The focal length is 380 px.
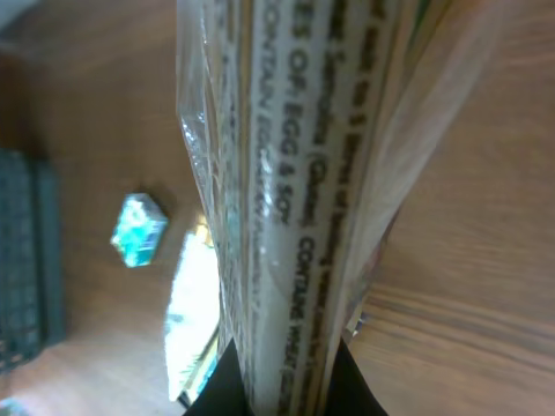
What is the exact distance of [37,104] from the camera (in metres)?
0.661

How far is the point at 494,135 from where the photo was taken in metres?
0.224

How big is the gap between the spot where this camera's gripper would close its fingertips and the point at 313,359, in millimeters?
38

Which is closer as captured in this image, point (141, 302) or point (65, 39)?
point (141, 302)

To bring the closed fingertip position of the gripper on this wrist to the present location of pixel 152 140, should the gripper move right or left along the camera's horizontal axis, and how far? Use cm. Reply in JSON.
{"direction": "left", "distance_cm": 15.1}

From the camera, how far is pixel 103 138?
20.53 inches

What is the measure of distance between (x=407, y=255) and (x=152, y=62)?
36.1cm

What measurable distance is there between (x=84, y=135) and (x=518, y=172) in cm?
55.1

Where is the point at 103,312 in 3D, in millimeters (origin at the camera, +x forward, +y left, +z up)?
(550, 254, -153)

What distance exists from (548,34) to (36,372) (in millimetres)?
923

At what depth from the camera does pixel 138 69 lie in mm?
458

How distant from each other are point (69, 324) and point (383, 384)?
554 millimetres

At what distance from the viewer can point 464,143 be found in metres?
0.235

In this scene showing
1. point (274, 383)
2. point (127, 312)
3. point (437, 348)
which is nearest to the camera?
point (274, 383)

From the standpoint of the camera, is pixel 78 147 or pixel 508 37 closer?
pixel 508 37

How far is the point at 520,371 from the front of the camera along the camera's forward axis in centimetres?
22.2

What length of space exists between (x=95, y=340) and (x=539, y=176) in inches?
23.60

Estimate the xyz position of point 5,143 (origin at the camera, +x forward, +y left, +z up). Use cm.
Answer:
(78.1, 56.4, 13.3)

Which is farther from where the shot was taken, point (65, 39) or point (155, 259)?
point (65, 39)

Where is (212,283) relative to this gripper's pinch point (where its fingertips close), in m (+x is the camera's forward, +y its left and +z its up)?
(0.236, 0.059, -0.032)

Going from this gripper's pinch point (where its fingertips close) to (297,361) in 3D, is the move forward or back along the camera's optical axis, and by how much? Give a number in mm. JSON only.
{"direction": "back", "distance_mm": 36}

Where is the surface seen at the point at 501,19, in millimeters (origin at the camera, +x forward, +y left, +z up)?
(218, -133, 113)

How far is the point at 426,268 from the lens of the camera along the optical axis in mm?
254

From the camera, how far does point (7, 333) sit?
59.6 cm

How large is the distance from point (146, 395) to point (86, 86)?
1.437ft

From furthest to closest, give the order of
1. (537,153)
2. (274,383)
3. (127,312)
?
(127,312), (537,153), (274,383)

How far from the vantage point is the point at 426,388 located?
0.259 m
